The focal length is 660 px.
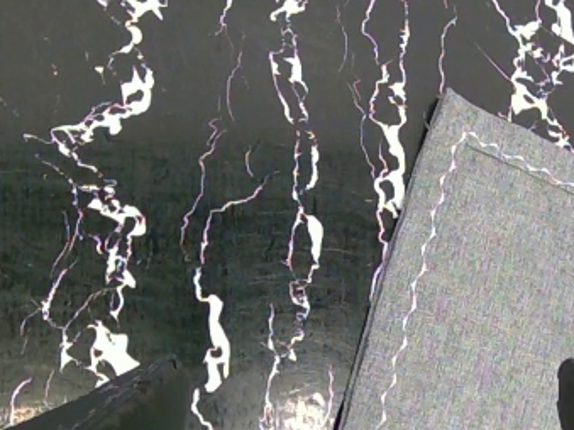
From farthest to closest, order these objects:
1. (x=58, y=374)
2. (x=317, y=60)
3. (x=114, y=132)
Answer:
(x=317, y=60)
(x=114, y=132)
(x=58, y=374)

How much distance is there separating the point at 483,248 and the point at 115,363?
226 millimetres

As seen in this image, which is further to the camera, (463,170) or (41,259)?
(463,170)

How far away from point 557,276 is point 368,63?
18.4cm

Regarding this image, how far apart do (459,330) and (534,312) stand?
2.17 inches

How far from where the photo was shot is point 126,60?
1.280 feet

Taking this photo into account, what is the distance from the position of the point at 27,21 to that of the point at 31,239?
11.8 centimetres

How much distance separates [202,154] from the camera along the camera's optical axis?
38.7 cm

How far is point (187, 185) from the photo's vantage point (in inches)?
15.05

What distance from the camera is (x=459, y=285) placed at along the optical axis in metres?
0.398

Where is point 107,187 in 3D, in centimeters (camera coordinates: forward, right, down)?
(37.4, -9.4, -1.4)

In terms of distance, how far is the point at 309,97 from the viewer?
0.406 m

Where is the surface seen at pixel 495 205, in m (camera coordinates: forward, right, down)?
(0.413, 0.133, -0.006)

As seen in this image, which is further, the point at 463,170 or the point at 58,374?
the point at 463,170

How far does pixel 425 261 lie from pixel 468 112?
0.334ft

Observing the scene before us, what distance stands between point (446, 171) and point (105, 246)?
0.670 feet

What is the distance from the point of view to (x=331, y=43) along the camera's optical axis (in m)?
0.416

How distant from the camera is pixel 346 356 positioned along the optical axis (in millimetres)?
378

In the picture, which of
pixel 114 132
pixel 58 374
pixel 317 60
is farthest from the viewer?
pixel 317 60

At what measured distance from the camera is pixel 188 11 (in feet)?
1.322

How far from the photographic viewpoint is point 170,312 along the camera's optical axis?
1.201ft

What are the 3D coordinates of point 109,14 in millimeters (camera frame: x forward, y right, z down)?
(394, -96, -109)

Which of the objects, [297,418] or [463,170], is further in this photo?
[463,170]
